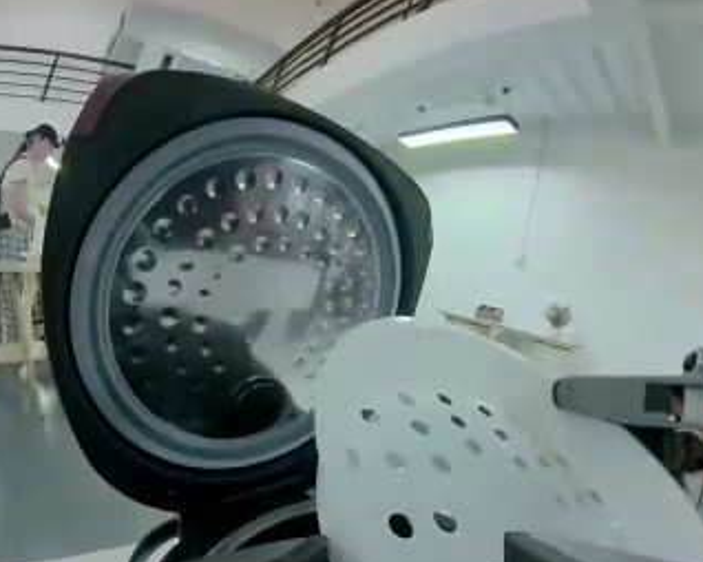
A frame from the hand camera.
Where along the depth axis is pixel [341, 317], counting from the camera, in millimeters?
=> 268 millimeters
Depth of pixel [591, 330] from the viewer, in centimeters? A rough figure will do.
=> 208 centimeters
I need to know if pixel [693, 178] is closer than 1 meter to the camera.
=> nope
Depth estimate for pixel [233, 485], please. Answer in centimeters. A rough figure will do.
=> 22 centimeters
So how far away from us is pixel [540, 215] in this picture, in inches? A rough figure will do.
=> 101 inches
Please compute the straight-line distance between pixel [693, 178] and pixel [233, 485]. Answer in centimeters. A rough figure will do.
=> 300 centimeters
